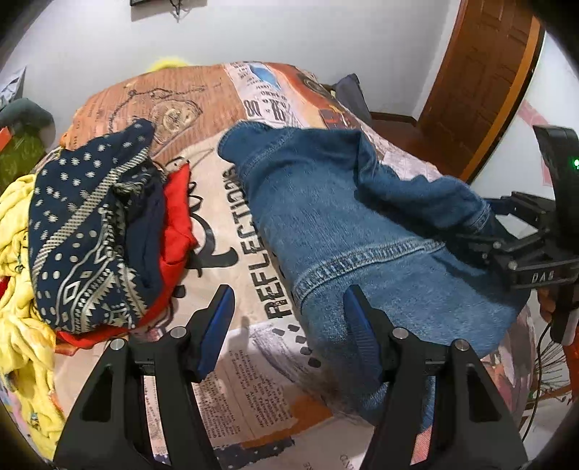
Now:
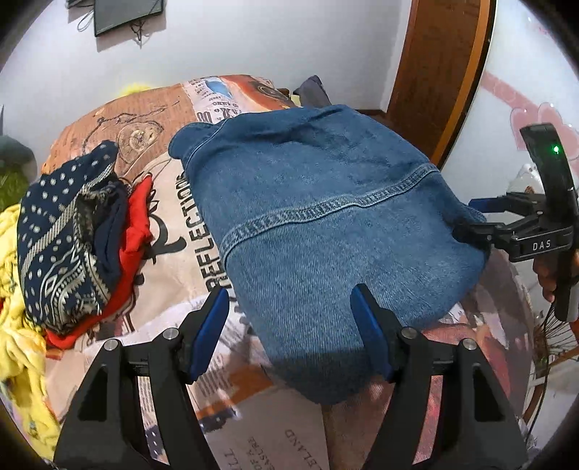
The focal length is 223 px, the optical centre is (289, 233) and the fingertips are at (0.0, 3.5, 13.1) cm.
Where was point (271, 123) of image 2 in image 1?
[342, 146]
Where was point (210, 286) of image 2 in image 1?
[269, 311]
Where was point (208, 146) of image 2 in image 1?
[273, 156]
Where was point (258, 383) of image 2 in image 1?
[318, 413]
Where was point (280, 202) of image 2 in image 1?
[363, 237]
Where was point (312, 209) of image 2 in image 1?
[390, 248]
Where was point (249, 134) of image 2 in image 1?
[320, 153]
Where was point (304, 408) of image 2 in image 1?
[359, 435]
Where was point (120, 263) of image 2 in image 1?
[161, 275]
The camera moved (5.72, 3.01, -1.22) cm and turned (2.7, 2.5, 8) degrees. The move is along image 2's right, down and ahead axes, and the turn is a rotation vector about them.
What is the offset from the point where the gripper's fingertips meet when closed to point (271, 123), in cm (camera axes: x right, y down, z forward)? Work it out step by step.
Match in image 1: (342, 146)
Lens distortion: too large to triangulate
Depth: about 21.8 cm
Right of the camera: about -1.9 cm
Down from the camera: about -11.8 cm
Offset = (right, down, depth) - fingertips = (-1.9, -11.8, 21.8) - (0.0, 3.5, 13.1) = (-1.9, -15.3, 8.7) cm
Would the fingertips close on that exact spot? no
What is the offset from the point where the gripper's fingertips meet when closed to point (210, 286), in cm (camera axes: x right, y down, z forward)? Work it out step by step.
Match in image 1: (269, 311)
Lens distortion: too large to triangulate
Depth: about 18.9 cm
Right of the camera: about -7.2 cm
Down from the camera: about 4.8 cm
Offset = (right, down, depth) - fingertips = (-7.2, 4.8, 18.9) - (0.0, 3.5, 13.1) = (-7.2, 1.3, 5.8) cm
Would the fingertips close on that exact spot? no
